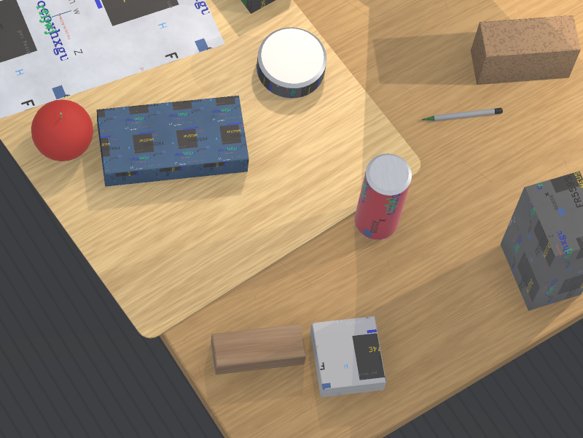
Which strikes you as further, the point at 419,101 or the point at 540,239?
the point at 419,101

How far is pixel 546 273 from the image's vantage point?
2236mm

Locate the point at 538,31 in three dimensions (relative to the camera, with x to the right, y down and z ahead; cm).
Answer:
(30.2, -22.9, 241.4)

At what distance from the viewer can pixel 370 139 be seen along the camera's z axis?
2415 millimetres

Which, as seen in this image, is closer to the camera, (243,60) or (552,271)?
(552,271)

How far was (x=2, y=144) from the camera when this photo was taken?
10.696 feet

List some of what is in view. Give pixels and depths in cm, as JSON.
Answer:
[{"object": "box", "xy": [525, 50], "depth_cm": 240.2}, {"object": "block", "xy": [258, 349], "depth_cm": 226.2}]

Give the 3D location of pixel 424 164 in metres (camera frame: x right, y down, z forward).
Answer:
(0.163, -0.066, 2.410)

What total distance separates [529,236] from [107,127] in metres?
0.519

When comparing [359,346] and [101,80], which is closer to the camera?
[359,346]

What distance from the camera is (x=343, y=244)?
2.357 meters

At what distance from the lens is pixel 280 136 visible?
2.408 meters

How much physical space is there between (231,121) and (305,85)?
106mm

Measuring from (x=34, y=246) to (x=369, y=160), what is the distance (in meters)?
0.944

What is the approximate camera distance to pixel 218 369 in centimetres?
225.9

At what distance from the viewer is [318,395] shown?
2276mm

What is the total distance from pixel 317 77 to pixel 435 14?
19.6cm

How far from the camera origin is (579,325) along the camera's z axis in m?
3.202
